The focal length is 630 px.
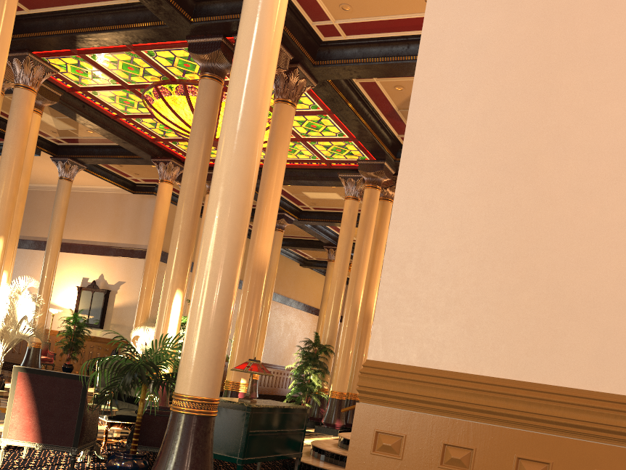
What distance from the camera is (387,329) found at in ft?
9.37

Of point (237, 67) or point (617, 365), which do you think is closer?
point (617, 365)

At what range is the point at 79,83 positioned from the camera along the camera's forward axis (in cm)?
1371

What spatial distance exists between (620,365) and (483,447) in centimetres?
64

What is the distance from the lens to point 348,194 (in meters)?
15.1

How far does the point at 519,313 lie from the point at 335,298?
11996 mm

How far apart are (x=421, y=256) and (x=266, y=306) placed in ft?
54.8

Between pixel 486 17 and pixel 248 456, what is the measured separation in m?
4.27

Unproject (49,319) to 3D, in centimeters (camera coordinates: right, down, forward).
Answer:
(-894, 294, 2216)

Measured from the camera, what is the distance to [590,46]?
9.20 ft

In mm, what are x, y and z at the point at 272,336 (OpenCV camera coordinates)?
(-1716, 4344, 27117)

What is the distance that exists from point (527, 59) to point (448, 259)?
0.94 meters

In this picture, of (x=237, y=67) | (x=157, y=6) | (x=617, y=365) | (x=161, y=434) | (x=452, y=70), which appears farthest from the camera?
(x=157, y=6)

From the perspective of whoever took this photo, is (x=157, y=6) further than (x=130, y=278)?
No

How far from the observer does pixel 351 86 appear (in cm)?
1143

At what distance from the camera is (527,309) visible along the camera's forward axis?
2.60 meters

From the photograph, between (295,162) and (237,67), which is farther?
(295,162)

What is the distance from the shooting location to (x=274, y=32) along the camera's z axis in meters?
5.51

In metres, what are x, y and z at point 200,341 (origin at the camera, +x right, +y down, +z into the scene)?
(-0.87, 0.82, 4.93)

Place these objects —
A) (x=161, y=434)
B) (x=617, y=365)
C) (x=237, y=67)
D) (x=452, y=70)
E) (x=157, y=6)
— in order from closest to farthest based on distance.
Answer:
1. (x=617, y=365)
2. (x=452, y=70)
3. (x=237, y=67)
4. (x=161, y=434)
5. (x=157, y=6)

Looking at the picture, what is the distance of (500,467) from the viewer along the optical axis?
8.04 feet

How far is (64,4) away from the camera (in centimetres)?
1084

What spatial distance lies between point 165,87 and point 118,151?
16.8 feet
